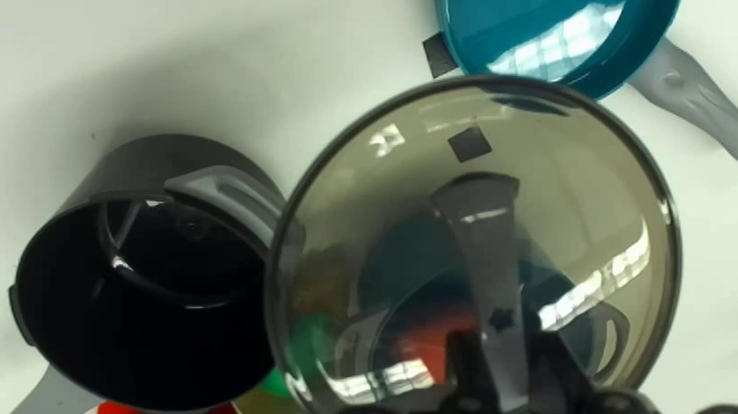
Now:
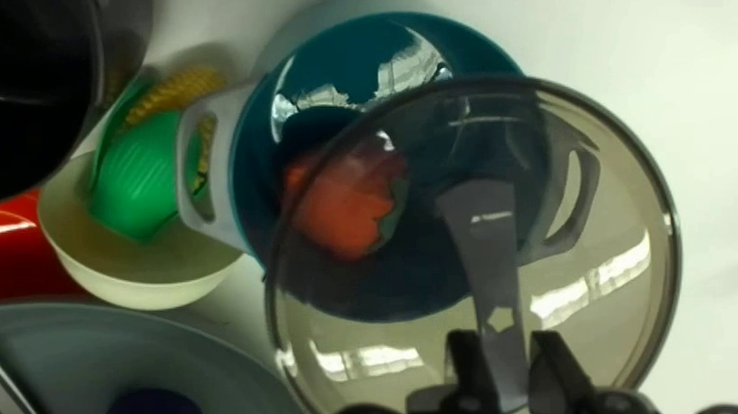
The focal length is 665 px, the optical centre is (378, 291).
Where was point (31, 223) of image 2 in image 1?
hidden
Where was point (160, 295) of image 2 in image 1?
out of view
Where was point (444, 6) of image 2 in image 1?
hidden
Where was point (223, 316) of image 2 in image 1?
out of view
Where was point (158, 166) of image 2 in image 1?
hidden
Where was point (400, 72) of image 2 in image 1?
hidden
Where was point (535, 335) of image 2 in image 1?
moved
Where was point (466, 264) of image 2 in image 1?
moved
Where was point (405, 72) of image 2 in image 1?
hidden
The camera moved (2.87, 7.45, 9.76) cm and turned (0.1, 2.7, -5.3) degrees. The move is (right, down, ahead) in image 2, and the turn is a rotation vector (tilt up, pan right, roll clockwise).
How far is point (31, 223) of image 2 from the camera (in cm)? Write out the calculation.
Same point in image 1: hidden, so can't triangulate
Estimated depth ≈ 28.8 cm
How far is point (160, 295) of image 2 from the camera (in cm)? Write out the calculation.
Same point in image 1: out of view, so can't triangulate
Estimated depth ≈ 25.1 cm
